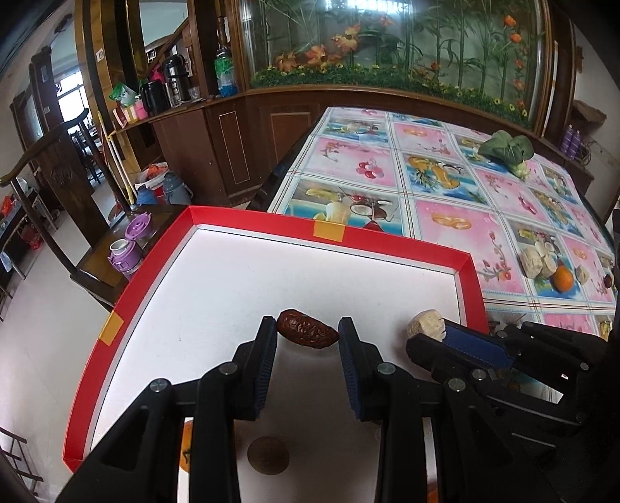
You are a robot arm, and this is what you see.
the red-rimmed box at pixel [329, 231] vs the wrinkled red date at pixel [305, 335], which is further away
the red-rimmed box
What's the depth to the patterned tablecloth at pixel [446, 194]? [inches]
10.8in
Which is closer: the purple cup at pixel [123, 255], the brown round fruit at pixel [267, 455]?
the brown round fruit
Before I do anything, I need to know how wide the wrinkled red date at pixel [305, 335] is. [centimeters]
1.6cm
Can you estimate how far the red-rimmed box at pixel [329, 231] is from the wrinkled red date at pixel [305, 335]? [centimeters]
9.7cm
